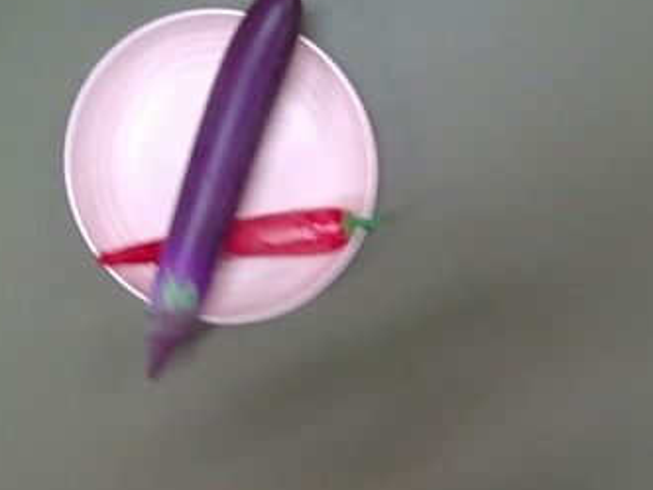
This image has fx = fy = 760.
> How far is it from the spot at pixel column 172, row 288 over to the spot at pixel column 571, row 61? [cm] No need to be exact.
30 cm.
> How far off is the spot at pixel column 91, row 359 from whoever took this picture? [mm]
528 mm.
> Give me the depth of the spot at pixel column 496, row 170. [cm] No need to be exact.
51 cm.
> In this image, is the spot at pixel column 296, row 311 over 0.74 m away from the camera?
No.
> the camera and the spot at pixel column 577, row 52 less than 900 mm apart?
Yes.
